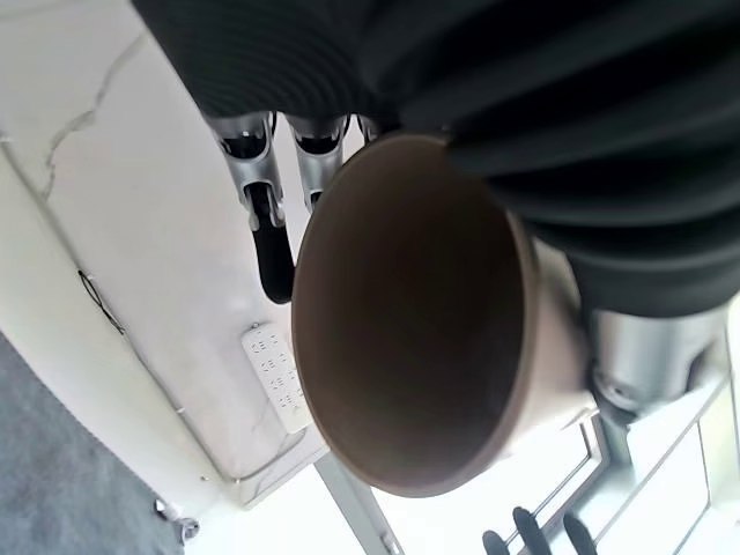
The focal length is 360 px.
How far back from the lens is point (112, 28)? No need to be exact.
0.54 m.
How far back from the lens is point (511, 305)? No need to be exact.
0.13 m.
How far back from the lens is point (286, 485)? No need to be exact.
0.72 m.
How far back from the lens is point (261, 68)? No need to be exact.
0.07 m.
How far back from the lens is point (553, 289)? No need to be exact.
0.07 m.
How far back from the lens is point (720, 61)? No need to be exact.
0.04 m.
